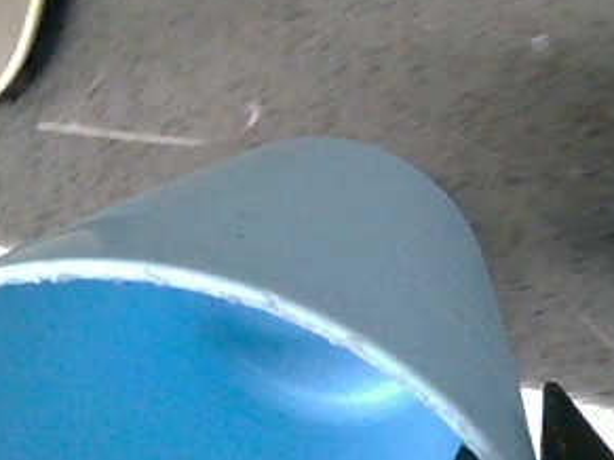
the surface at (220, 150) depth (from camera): 0.325 metres
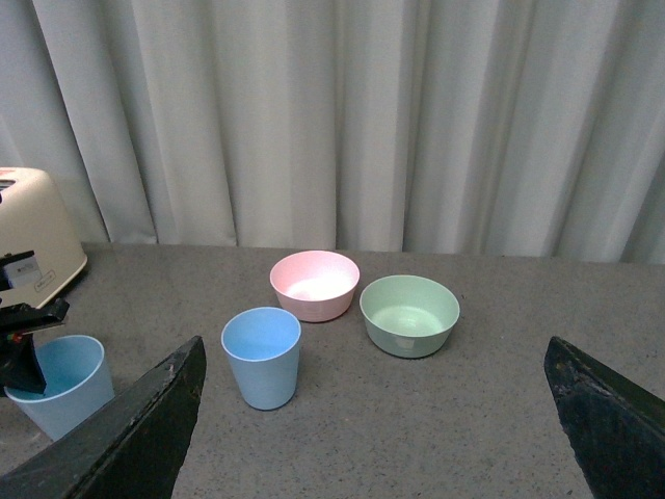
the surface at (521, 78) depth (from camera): 0.594 metres
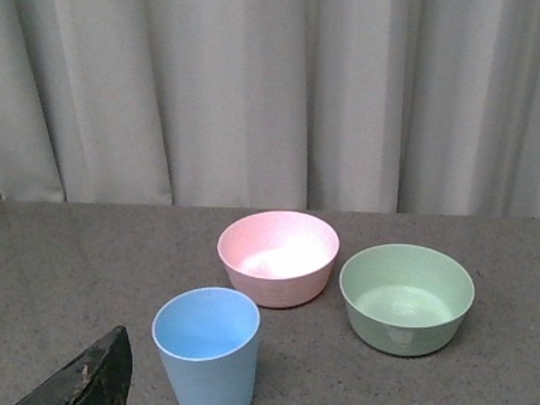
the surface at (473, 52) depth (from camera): 0.615 metres
